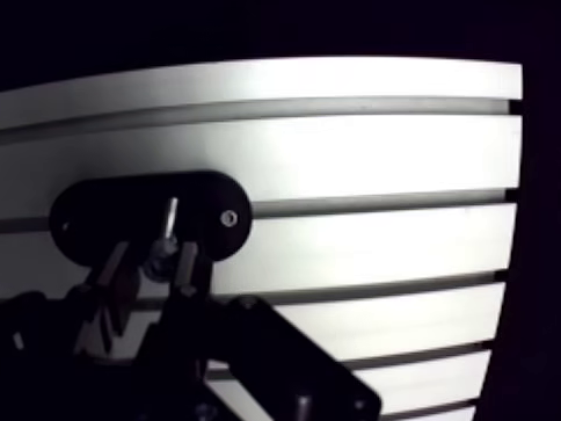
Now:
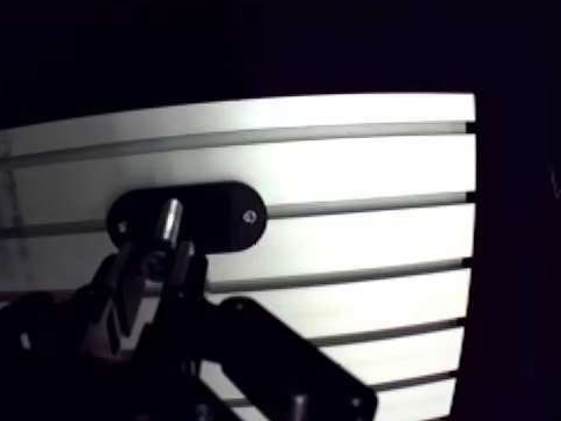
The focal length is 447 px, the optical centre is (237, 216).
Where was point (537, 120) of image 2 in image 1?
[554, 99]
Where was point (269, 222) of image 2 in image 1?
[255, 223]
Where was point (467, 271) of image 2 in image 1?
[501, 286]
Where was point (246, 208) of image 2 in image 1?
[224, 207]
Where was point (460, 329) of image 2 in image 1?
[487, 353]
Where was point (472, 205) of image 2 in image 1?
[513, 206]
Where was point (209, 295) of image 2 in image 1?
hidden
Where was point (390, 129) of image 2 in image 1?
[415, 105]
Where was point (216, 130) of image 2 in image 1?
[188, 102]
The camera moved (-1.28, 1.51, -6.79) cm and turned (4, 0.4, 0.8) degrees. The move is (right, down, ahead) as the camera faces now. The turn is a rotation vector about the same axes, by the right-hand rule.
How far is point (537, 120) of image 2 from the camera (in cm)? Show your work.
In image 1: (554, 99)
Lens distortion: too large to triangulate
Depth ≈ 101.8 cm
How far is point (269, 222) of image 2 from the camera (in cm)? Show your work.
In image 1: (255, 223)
Lens distortion: small
Corrected for the turn = (255, 223) rotated by (-4, -0.4, -0.8) degrees = (252, 254)
Parallax in y = 254 − 222 = 32 px
Pixels from centre = 254 − 216 = 38 px
Depth = (focal length × move down − pixels from centre × move ahead) / parallax = (447 × 1.51 − 38 × (-6.79)) / 32 = (674.97 − (-258.02)) / 32 = 932.99 / 32 = 29.2 cm
